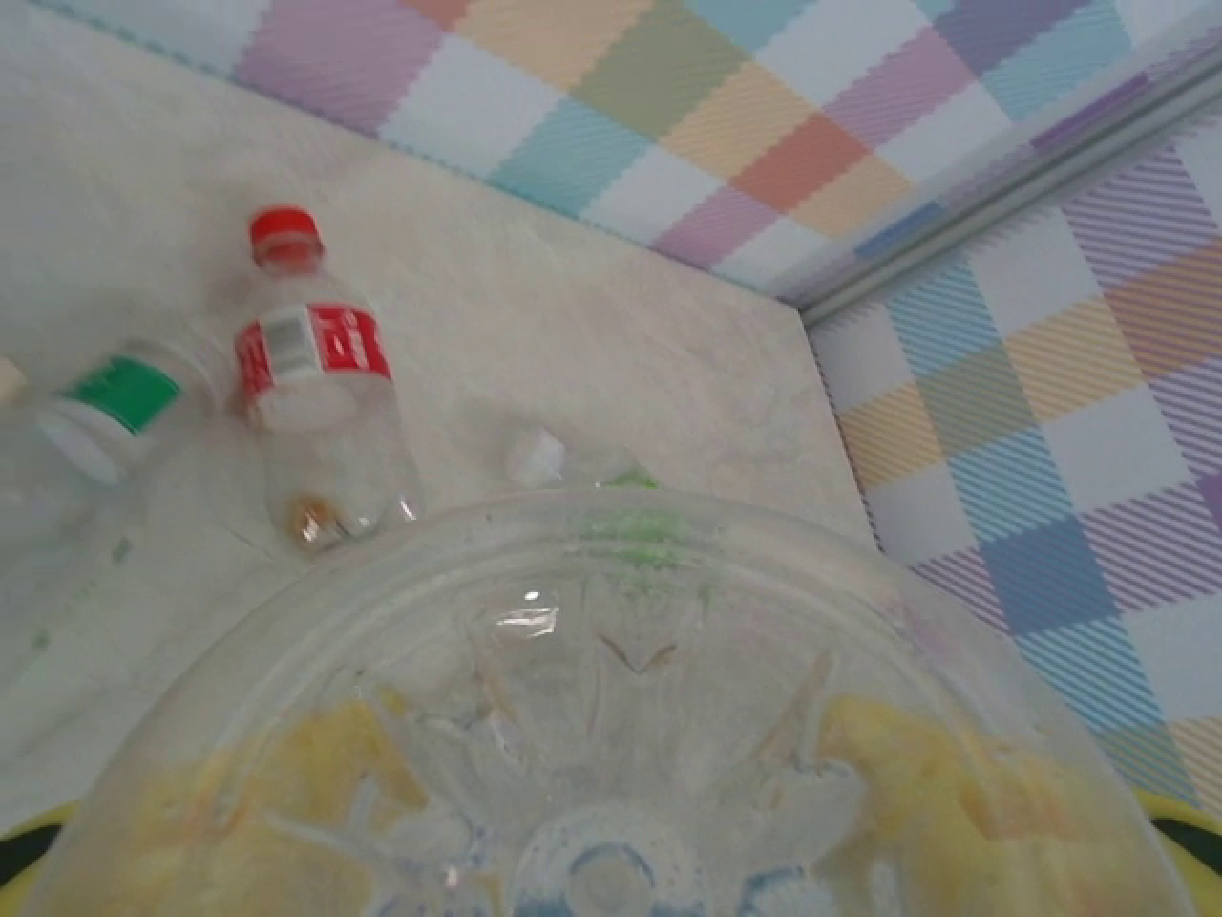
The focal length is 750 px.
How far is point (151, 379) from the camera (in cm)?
26.5
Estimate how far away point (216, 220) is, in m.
0.360
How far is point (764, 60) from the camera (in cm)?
49.0
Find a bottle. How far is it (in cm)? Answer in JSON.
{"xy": [340, 476], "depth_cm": 29.5}
